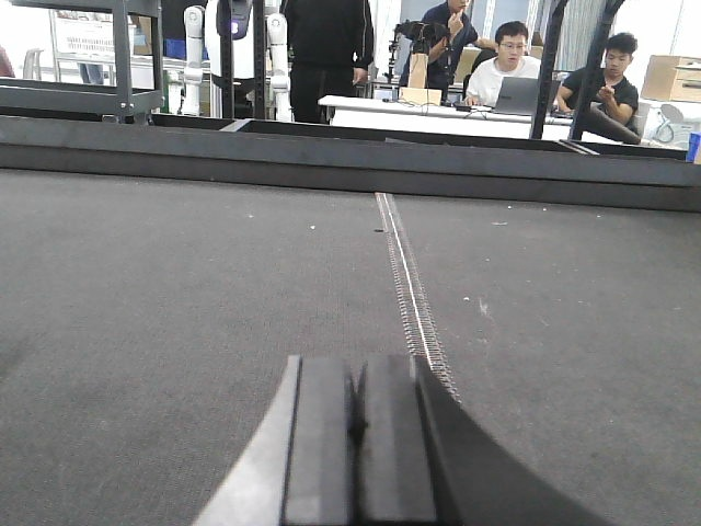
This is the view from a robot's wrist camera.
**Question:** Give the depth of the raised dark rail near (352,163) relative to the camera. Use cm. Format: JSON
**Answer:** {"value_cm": 88.3}

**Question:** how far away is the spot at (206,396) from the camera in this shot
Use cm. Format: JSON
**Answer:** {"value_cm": 36.5}

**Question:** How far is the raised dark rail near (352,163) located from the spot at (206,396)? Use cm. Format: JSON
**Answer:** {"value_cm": 57.8}

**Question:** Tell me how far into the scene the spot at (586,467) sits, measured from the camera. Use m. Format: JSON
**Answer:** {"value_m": 0.326}

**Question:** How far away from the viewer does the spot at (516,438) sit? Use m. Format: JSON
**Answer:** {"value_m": 0.347}

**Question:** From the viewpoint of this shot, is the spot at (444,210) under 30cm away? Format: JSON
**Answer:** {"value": false}

